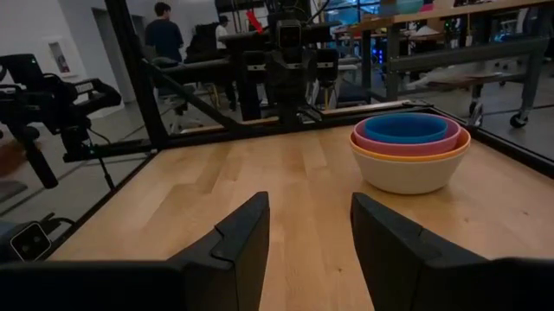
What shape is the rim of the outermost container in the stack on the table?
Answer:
Round
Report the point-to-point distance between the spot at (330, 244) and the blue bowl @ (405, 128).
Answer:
Around 276 millimetres.
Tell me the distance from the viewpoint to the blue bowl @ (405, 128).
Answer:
Around 493 millimetres.
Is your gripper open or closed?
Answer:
It's open.
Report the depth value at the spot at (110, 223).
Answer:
Around 429 millimetres.
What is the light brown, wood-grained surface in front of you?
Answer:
It is a wooden tabletop.
